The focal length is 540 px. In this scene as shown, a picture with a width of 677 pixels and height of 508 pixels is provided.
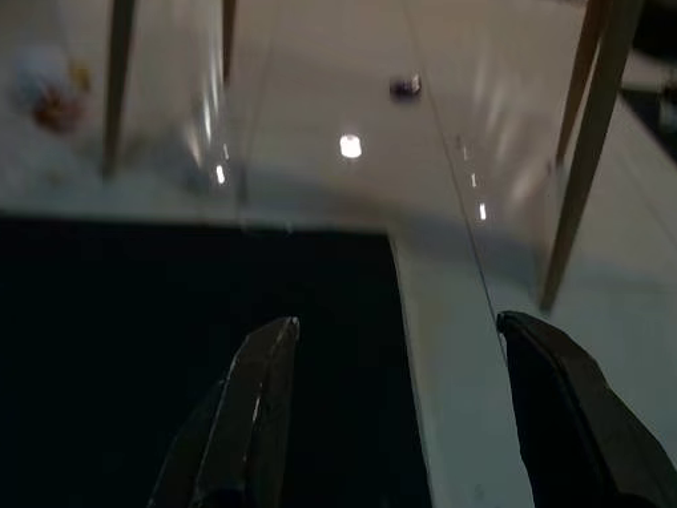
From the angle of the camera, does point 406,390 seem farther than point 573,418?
Yes

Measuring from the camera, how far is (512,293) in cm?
106.2

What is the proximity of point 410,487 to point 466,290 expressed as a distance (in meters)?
0.41

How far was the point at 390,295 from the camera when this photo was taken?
3.374 feet

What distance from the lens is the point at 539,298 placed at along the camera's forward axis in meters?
1.06

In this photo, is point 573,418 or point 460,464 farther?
point 460,464

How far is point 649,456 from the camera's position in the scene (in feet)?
0.23

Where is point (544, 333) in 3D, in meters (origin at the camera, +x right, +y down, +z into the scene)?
(0.037, 0.014, 0.095)

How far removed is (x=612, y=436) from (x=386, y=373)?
0.86m

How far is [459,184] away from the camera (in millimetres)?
1312

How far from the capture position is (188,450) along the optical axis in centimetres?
7.2

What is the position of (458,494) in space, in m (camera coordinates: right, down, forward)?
(0.176, 0.352, 0.786)

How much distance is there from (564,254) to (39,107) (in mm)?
1248

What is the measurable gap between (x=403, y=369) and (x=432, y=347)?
0.232 feet

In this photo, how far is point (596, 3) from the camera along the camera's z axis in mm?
1114

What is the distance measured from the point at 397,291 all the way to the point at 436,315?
9.0cm

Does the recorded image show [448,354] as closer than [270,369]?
No

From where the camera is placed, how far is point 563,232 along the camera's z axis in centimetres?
93.5

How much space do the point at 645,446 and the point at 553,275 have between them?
38.87 inches

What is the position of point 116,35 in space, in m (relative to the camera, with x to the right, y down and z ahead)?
(-0.404, -0.399, 0.999)

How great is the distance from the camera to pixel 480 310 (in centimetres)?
101.9
